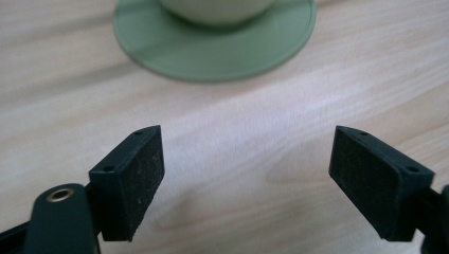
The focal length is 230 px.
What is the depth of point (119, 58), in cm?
16.4
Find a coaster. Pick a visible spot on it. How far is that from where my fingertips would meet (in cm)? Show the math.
Where the fingertips would meet: pixel (244, 142), depth ≈ 11.4 cm
Coaster: pixel (187, 51), depth ≈ 16.0 cm
Ahead = object depth − fingertip depth = 16.0 − 11.4 = 4.6 cm
Right of the fingertips ≈ -3.5 cm
Down from the fingertips ≈ -6.1 cm
Total distance = √(ahead² + right² + down²) = √(4.6² + (-3.5)² + (-6.1)²) = 8.4 cm
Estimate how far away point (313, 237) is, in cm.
10.6
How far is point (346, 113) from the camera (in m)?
0.14
